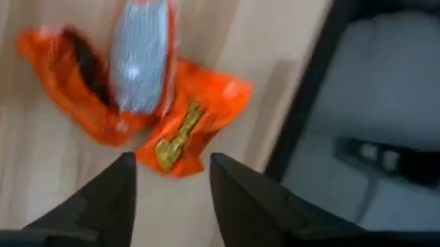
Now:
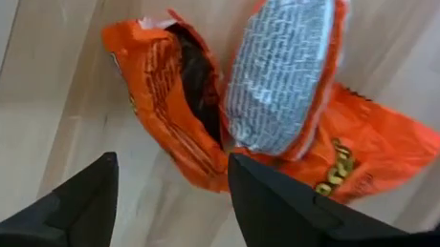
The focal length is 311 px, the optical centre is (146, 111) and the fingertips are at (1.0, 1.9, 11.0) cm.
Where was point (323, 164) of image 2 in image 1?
[180, 115]
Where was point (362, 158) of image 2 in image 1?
[207, 107]
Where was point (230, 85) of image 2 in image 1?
[111, 69]
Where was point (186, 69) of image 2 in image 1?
[79, 60]
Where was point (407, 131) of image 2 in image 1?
[230, 84]
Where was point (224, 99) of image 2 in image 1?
[109, 79]
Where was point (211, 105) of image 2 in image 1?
[102, 84]
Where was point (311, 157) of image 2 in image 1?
[173, 112]
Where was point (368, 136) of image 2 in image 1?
[209, 92]
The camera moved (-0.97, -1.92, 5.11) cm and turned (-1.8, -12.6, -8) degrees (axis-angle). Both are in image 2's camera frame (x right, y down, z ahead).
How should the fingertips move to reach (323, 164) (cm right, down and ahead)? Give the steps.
Match in image 1: (180, 115)
Lens distortion: small
Without the rotation = (180, 115) rotated by (1.8, 12.6, 8) degrees = (252, 115)
Disparity in x = 252 - 323 = -71 px
Pixels from centre = 252 - 146 = 106 px
Depth = (focal length × move right - pixels from centre × move ahead) / disparity = (311 × (-0.97) - 106 × 5.11) / (-71) = (-301.67 - 541.66) / (-71) = -843.33 / (-71) = 11.9 cm
Right of the camera = (x - centre x) × depth / focal length = (323 - 146) × 11.9 / 311 = 6.8 cm
Down from the camera = (y - centre y) × depth / focal length = (164 - 111) × 11.9 / 311 = 2.0 cm
From the fingertips = (right, down, depth) - fingertips = (6.8, 2.0, 11.9) - (1.0, 1.9, 11.0) = (5.8, 0.1, 0.9) cm
Between the fingers? no
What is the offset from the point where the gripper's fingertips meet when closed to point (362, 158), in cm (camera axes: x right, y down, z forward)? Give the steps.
Match in image 1: (207, 107)
Lens distortion: small
Without the rotation = (207, 107) rotated by (1.8, 12.6, 8) degrees = (283, 111)
Disparity in x = 283 - 362 = -79 px
Pixels from centre = 283 - 146 = 137 px
Depth = (focal length × move right - pixels from centre × move ahead) / disparity = (311 × (-0.97) - 137 × 5.11) / (-79) = (-301.67 - 700.07) / (-79) = -1001.74 / (-79) = 12.7 cm
Right of the camera = (x - centre x) × depth / focal length = (362 - 146) × 12.7 / 311 = 8.8 cm
Down from the camera = (y - centre y) × depth / focal length = (158 - 111) × 12.7 / 311 = 1.9 cm
From the fingertips = (right, down, depth) - fingertips = (8.8, 1.9, 12.7) - (1.0, 1.9, 11.0) = (7.8, 0.0, 1.7) cm
Between the fingers? no
